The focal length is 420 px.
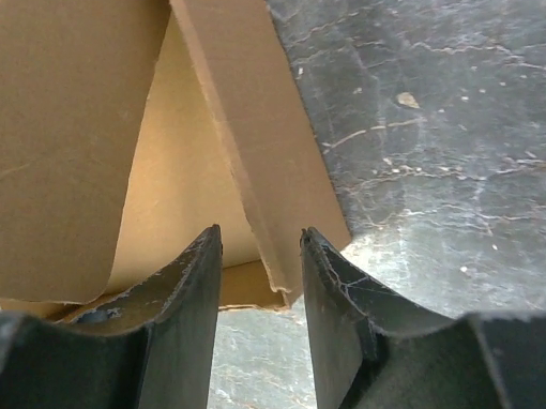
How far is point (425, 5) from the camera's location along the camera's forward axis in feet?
0.524

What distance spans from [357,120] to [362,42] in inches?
1.31

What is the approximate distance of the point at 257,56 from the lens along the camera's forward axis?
0.571ft

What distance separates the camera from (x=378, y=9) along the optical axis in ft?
0.555

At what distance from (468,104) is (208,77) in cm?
9.9

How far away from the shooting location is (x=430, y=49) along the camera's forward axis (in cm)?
16.3

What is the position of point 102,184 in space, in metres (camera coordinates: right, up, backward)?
(-0.065, 0.008, -0.157)

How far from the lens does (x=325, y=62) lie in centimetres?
18.7

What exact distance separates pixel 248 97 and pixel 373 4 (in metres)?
0.067

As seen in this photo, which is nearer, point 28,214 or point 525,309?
point 28,214

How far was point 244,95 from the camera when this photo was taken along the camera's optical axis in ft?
0.514

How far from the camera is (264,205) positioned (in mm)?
148

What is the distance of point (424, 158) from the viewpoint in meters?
0.174

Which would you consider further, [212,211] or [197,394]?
[212,211]

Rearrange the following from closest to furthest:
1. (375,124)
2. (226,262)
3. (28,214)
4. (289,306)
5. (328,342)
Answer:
1. (328,342)
2. (28,214)
3. (289,306)
4. (375,124)
5. (226,262)

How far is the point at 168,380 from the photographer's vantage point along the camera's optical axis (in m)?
0.066

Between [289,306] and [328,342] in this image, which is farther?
[289,306]

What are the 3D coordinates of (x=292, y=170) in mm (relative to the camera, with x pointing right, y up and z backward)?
(8, 14, -172)

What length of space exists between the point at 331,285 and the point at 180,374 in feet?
0.121

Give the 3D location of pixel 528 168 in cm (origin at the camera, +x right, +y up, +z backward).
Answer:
(9.5, 1.3, -15.5)

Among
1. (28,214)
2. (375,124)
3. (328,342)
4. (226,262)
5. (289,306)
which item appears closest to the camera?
(328,342)

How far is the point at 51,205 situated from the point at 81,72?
0.164 ft
